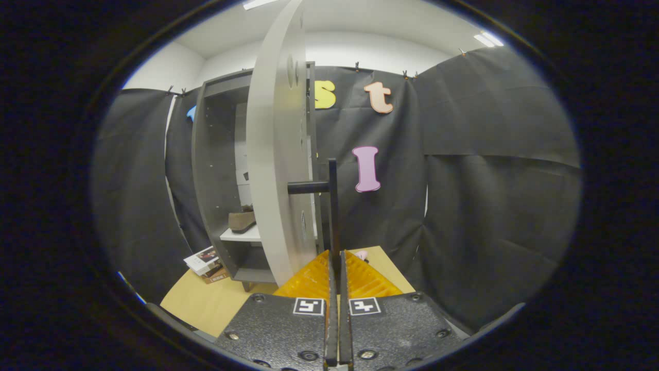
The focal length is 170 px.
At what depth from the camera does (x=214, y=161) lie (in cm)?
48.4

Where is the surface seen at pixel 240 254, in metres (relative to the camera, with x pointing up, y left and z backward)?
(-0.342, 0.423, -0.599)

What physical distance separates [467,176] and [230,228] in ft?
3.52

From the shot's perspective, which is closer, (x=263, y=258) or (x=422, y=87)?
(x=263, y=258)

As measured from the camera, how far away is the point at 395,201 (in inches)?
40.62

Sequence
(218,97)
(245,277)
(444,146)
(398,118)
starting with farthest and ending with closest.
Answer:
1. (398,118)
2. (444,146)
3. (245,277)
4. (218,97)

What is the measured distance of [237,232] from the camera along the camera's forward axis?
48.7cm

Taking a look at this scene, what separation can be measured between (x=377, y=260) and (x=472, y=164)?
0.77m

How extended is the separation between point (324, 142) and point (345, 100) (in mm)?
354

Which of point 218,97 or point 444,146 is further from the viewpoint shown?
point 444,146

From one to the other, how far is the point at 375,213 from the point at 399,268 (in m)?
0.63

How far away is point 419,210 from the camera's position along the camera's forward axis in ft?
3.39

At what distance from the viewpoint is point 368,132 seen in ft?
3.12

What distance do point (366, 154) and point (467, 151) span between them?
59.1cm

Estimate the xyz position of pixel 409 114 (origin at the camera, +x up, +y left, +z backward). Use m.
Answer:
(0.565, -0.502, -0.931)

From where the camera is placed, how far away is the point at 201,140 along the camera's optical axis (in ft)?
1.25

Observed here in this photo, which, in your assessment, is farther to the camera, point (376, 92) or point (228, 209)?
point (376, 92)

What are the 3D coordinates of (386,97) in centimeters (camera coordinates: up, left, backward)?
(69.3, -34.6, -90.7)

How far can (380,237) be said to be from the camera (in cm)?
107.9

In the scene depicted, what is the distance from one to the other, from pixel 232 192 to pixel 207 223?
0.25 meters

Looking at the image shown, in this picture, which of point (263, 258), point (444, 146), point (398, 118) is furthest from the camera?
point (398, 118)

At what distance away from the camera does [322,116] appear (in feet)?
2.88

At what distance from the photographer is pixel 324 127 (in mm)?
891
